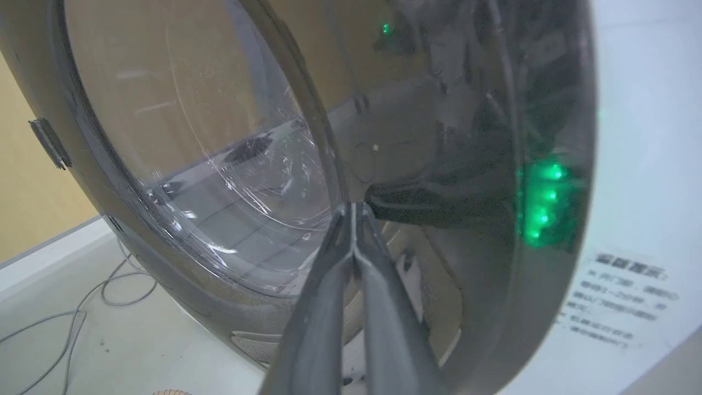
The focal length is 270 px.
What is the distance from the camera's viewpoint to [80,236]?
32.85 inches

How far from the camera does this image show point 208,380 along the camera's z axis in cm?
51.2

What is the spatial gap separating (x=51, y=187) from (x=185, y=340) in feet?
2.104

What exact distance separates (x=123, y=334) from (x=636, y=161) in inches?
34.27

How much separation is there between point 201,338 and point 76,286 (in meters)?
0.470

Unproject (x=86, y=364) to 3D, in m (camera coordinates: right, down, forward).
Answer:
(-0.570, 0.365, 0.539)

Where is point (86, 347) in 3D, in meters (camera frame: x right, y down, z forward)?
(-0.600, 0.346, 0.571)

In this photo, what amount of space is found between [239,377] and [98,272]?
595 millimetres

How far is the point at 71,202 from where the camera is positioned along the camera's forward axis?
79.4cm

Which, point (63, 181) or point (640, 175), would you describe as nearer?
point (640, 175)

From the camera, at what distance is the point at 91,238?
86.1cm

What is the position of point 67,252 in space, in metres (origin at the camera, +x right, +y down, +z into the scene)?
(-0.904, 0.180, 0.810)

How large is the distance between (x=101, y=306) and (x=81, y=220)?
34.5cm

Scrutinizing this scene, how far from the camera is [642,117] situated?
72 millimetres

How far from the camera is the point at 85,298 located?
0.685 m

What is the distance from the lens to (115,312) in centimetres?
64.4

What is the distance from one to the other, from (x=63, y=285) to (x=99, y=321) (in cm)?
23.7

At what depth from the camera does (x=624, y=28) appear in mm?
64

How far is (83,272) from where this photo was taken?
0.759 metres
